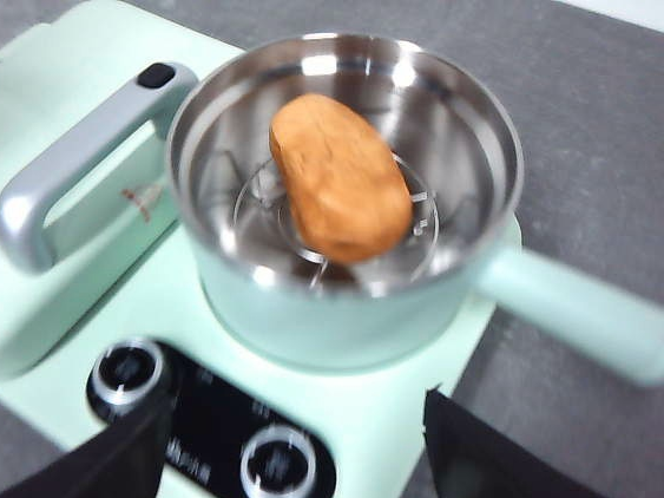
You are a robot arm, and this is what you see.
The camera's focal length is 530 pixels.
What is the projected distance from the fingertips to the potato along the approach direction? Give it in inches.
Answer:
about 4.9 inches
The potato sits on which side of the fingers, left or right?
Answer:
right
